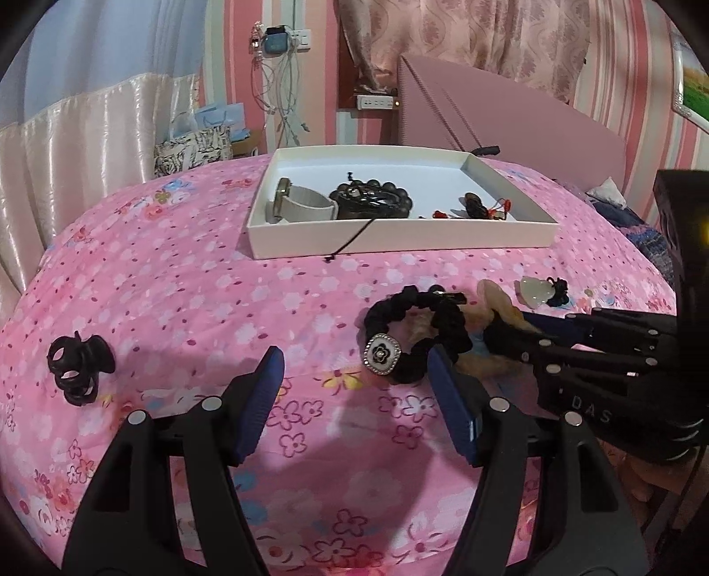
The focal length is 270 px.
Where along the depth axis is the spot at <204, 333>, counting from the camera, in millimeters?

It's 165mm away.

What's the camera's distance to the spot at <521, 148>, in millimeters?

Maybe 1032mm.

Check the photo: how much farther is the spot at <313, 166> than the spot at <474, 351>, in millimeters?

Something like 243mm.

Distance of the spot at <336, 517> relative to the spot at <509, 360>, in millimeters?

Roughly 129mm.

